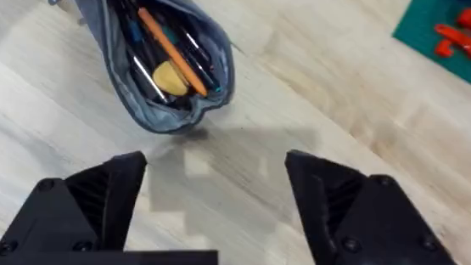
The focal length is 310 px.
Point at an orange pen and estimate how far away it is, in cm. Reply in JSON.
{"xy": [154, 27], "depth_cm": 33.4}
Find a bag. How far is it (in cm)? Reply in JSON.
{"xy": [161, 118], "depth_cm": 31.9}
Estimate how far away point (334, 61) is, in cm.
38.5
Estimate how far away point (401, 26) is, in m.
0.387
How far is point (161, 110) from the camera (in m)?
0.327
